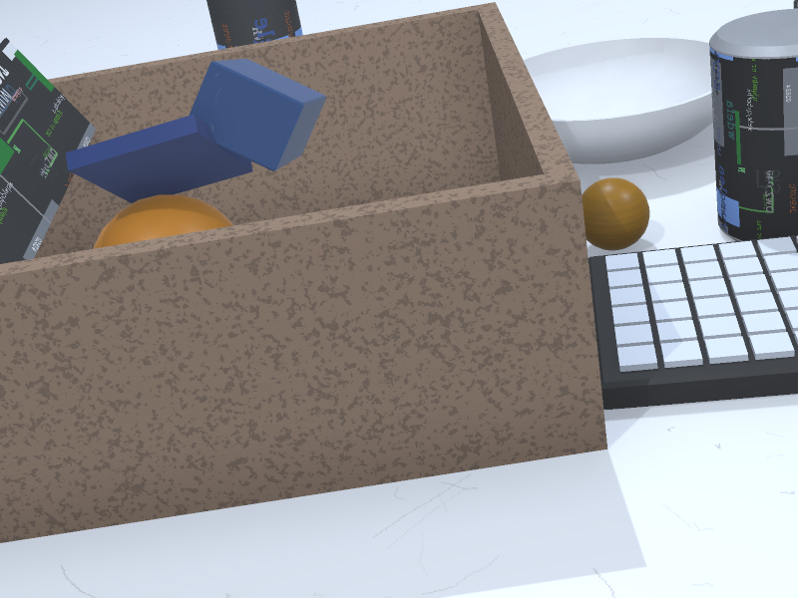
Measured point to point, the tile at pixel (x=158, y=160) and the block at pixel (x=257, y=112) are 55 mm apart.
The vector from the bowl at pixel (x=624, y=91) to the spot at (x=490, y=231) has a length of 442 mm.
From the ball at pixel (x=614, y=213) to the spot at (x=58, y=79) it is 342 mm.
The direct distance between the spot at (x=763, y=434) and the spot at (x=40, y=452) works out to 294 mm.
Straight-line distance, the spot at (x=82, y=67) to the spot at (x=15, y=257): 784 mm.
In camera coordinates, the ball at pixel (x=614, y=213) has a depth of 627 mm.
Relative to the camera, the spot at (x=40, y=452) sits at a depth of 480 mm.
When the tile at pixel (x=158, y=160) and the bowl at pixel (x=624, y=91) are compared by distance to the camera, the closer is the tile.
